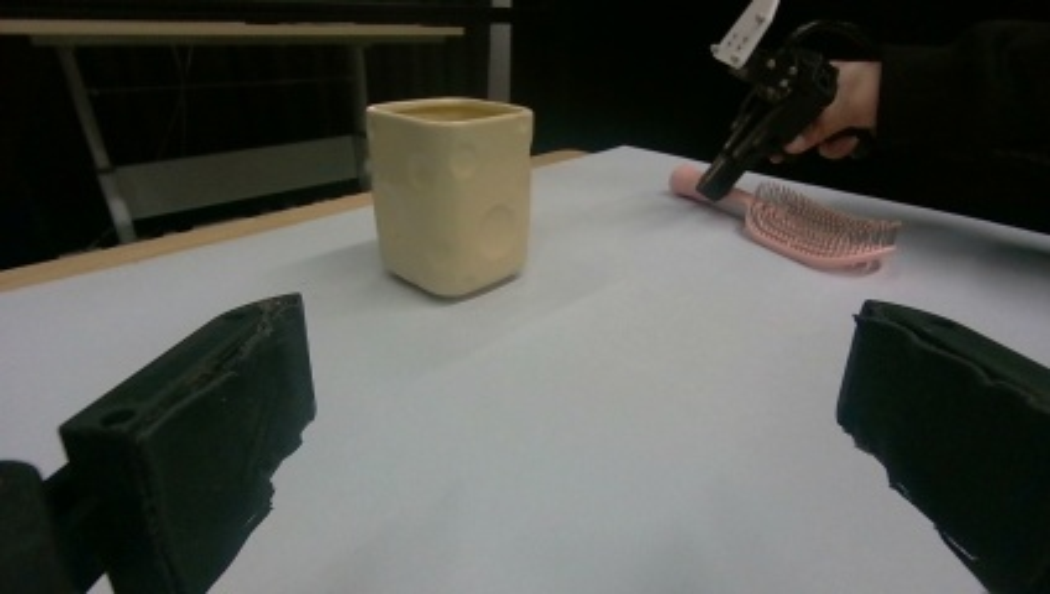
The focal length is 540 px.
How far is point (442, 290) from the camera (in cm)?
33.2
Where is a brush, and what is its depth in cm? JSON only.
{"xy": [813, 223], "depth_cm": 44.7}
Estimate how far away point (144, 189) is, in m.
1.469
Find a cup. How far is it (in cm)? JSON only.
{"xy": [449, 191], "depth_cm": 30.1}
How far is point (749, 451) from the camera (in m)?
0.230
